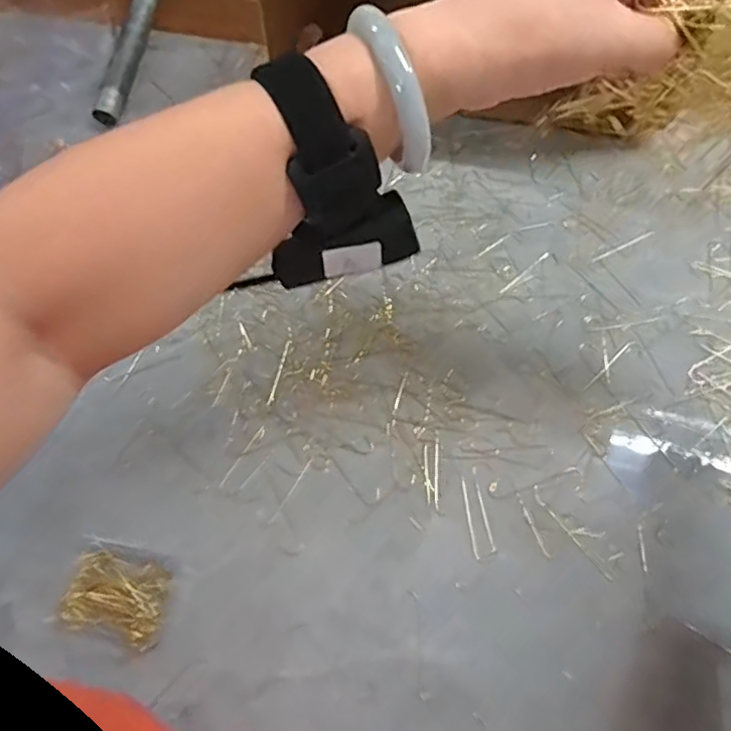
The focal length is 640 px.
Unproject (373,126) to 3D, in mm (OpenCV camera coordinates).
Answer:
(3, -97, 259)

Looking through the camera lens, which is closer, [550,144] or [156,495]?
[156,495]

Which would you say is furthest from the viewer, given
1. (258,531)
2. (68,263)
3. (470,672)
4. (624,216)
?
(624,216)

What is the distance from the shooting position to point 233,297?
517 millimetres

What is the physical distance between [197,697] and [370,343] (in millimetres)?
262

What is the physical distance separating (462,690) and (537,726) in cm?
4.5

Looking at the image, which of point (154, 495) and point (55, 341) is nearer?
point (55, 341)

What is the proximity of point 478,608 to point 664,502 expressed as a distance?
0.143 metres

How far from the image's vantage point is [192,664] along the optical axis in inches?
15.81

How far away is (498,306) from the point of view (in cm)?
49.0

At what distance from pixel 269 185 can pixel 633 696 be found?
13.96 inches

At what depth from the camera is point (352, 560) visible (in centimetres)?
42.0

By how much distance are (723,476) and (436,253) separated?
0.858ft

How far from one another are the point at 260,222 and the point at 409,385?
0.774 feet

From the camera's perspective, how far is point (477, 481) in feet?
1.421

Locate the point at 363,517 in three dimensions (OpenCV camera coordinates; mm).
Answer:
(-1, 102, 431)

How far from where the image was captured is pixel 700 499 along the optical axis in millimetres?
421

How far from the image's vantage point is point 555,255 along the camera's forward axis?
0.506 meters

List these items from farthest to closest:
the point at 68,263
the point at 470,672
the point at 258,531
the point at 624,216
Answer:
the point at 624,216, the point at 258,531, the point at 470,672, the point at 68,263

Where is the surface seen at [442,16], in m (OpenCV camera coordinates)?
(0.030, -0.137, 0.251)

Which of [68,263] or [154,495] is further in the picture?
[154,495]

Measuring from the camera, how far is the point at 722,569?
1.326ft

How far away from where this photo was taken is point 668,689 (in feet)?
1.253
